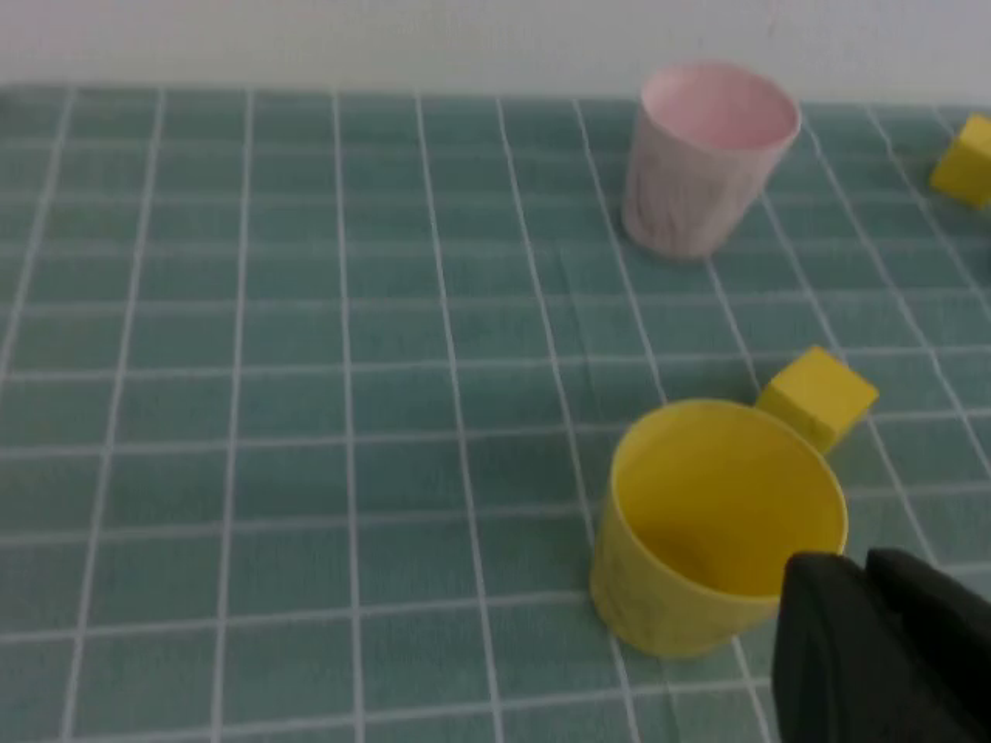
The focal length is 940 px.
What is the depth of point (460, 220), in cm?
52.2
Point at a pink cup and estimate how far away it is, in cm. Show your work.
Pixel: (717, 124)
Opposite edges: (636, 242), (746, 70)
Span in pixels = sqrt((746 - 636)^2 + (242 - 70)^2) = 204 px
Actual span: about 10.4 cm
Depth = focal length * actual span / span in pixels = 940 * 10.4 / 204 = 47.9 cm
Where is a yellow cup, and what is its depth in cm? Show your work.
Pixel: (720, 491)
Opposite edges: (599, 614), (797, 433)
Span in pixels = sqrt((797 - 599)^2 + (614 - 433)^2) = 268 px
Actual span: about 10.2 cm
Depth = focal length * actual span / span in pixels = 940 * 10.2 / 268 = 35.8 cm
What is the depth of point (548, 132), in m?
0.58
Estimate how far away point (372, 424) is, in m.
0.42
